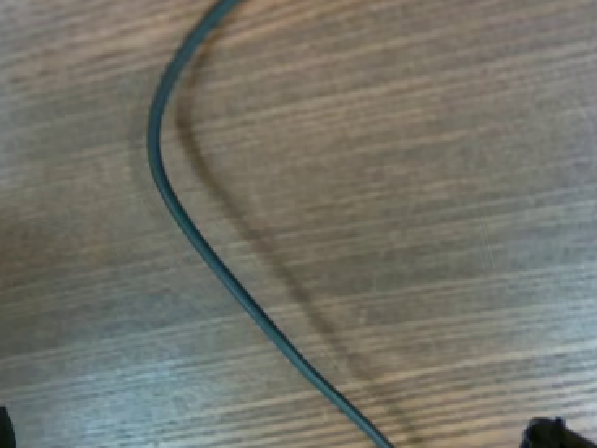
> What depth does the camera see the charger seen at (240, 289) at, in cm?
16 centimetres.
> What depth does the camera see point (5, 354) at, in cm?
18 centimetres.
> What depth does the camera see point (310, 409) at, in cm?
19 centimetres.
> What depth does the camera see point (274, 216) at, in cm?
17 centimetres.
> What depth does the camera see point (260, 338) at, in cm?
18 centimetres.
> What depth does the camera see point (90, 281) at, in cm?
17 centimetres.
